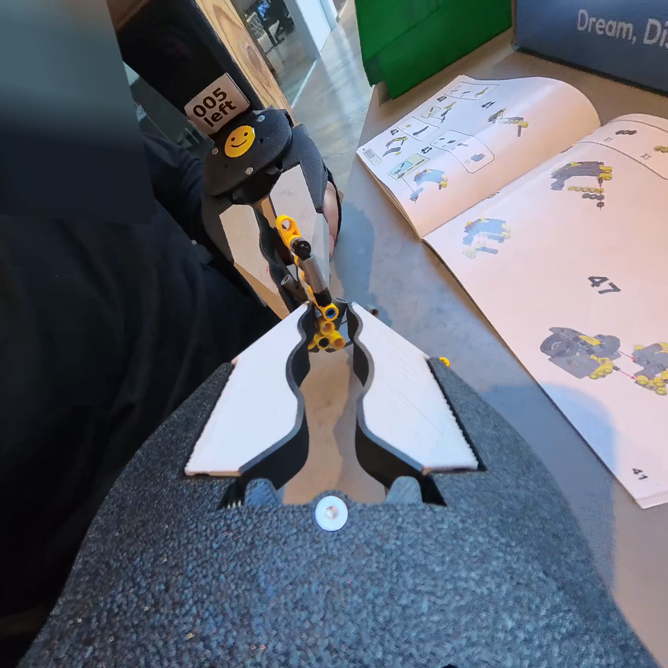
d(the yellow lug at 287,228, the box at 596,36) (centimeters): 26.0
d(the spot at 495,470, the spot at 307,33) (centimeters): 500.4
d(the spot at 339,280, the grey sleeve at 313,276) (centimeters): 12.0
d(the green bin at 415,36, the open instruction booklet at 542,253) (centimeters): 30.8
